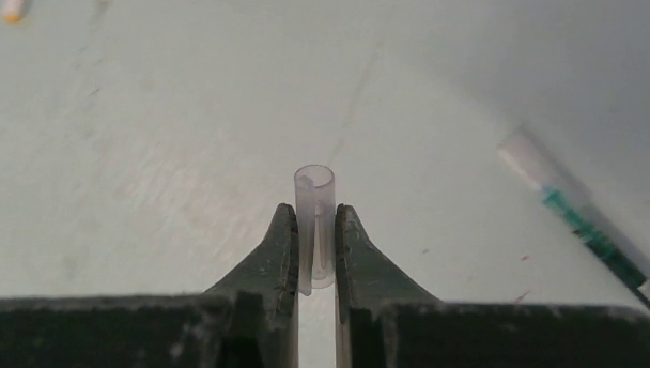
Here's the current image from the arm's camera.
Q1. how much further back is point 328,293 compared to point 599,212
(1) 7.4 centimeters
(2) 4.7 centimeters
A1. (2) 4.7 centimeters

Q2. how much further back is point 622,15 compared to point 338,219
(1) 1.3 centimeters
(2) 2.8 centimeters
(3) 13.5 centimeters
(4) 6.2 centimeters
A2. (4) 6.2 centimeters

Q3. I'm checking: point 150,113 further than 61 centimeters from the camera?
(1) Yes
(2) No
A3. (2) No

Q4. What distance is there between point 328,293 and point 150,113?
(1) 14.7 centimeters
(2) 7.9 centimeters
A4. (1) 14.7 centimeters

